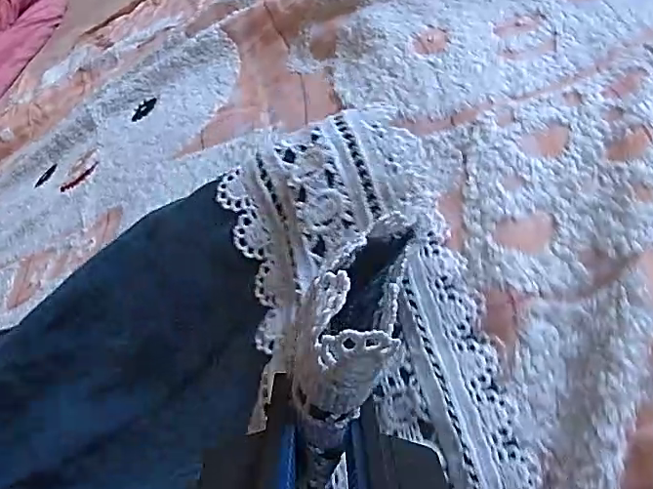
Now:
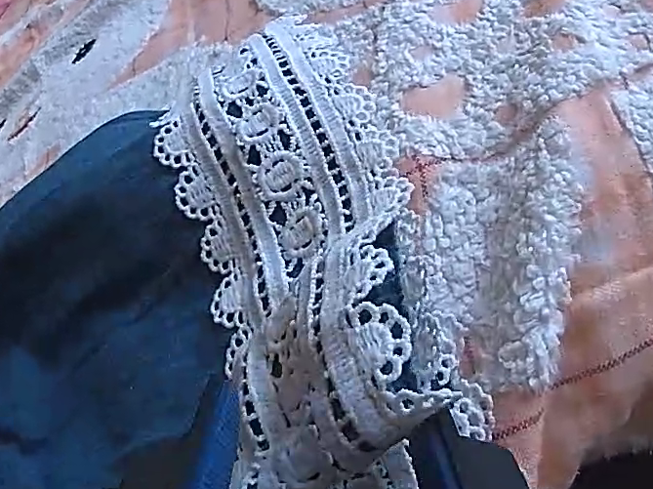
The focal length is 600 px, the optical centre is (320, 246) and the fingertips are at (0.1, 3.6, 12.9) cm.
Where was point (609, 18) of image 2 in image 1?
out of view
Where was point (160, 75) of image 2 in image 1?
[232, 154]
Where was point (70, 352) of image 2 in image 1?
[126, 414]
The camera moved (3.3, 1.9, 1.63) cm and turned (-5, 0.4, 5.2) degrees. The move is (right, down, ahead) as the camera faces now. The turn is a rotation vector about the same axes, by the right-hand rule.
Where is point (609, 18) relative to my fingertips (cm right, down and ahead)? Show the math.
Same point in image 1: out of view, so can't triangulate
Depth by eye ≈ 17.3 cm
Right of the camera ≈ 9.6 cm
Down from the camera ≈ -7.6 cm
From the fingertips = (right, down, depth) - fingertips = (9.6, -7.6, 17.3) - (0.1, 3.6, 12.9) = (9.5, -11.2, 4.4) cm
If I closed now, would that point be between the fingertips? no
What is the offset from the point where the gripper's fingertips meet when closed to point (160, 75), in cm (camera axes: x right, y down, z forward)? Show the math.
Same point in image 1: (232, 154)
Lens distortion: too large to triangulate
Depth by eye ≈ 33.0 cm
Right of the camera ≈ -9.3 cm
Down from the camera ≈ -9.9 cm
From the fingertips = (right, down, depth) - fingertips = (-9.3, -9.9, 33.0) - (0.1, 3.6, 12.9) = (-9.4, -13.5, 20.1) cm
If I closed now, would that point be between the fingertips? no
